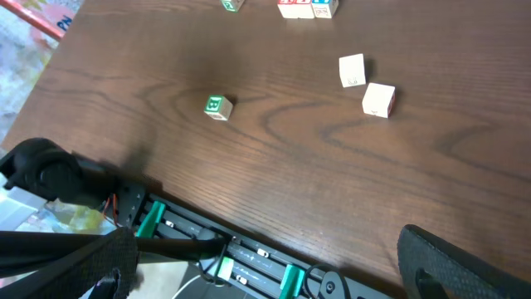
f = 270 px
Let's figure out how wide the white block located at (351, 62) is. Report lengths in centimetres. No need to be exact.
~3cm

